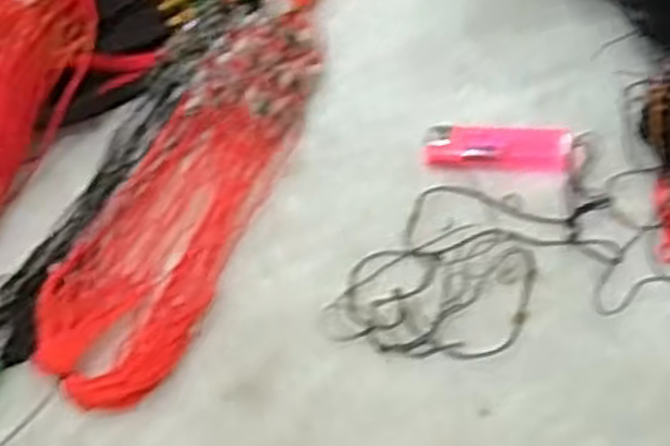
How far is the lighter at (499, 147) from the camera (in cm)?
54.0
